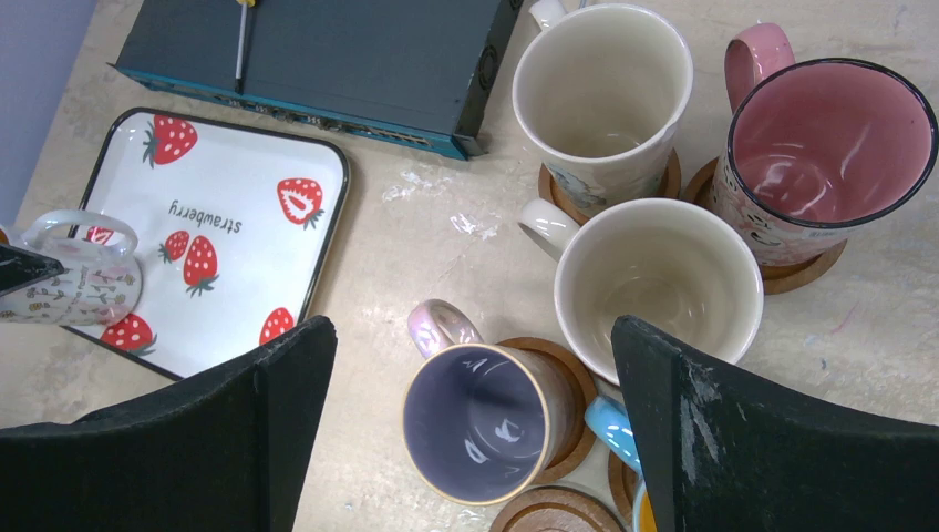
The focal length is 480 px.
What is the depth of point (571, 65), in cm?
28.8
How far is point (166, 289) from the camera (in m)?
0.512
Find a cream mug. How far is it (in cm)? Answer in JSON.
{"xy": [605, 72], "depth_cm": 29.6}
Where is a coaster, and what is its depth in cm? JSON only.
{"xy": [571, 453], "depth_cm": 35.2}
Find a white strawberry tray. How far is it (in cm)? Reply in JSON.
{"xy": [226, 193], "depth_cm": 50.9}
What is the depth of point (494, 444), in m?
0.364
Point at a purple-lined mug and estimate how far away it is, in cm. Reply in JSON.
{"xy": [491, 415], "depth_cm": 37.0}
